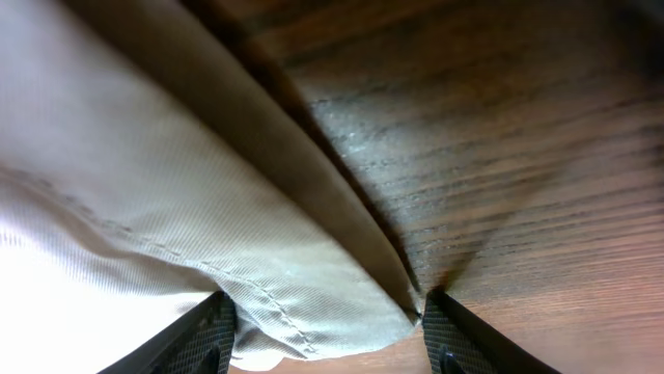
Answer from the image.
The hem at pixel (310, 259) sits 3.2 centimetres from the gripper's fingertips.
